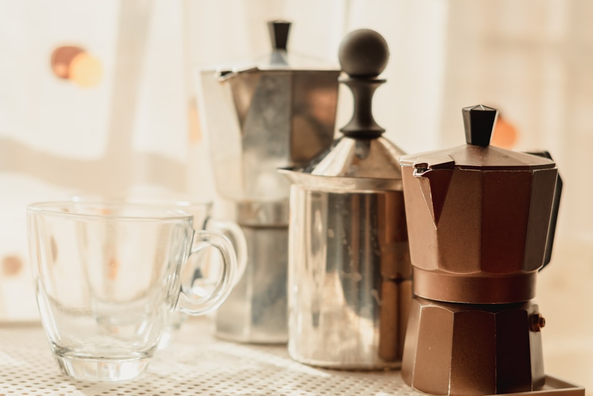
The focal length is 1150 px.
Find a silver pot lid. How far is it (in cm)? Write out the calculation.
Pixel: (362, 126)
Opposite edges: (351, 187), (369, 29)
Size in pixels = sqrt((369 - 351)**2 + (187 - 29)**2) = 159 px
Actual size ~ 9.4 cm
Depth = focal length * actual size / size in pixels = 1150 * 9.4 / 159 = 68.0 cm
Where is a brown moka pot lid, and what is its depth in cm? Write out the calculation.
Pixel: (477, 149)
Opposite edges: (401, 158), (551, 160)
Size in pixels = sqrt((551 - 401)**2 + (160 - 158)**2) = 150 px
Actual size ~ 8.1 cm
Depth = focal length * actual size / size in pixels = 1150 * 8.1 / 150 = 62.1 cm
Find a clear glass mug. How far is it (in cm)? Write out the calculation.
Pixel: (116, 281)
Opposite edges: (41, 313), (225, 237)
Size in pixels = sqrt((225 - 41)**2 + (313 - 237)**2) = 199 px
Actual size ~ 10.9 cm
Depth = focal length * actual size / size in pixels = 1150 * 10.9 / 199 = 63.0 cm
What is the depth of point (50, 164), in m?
0.873
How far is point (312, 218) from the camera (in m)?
0.681
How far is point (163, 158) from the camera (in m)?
0.903
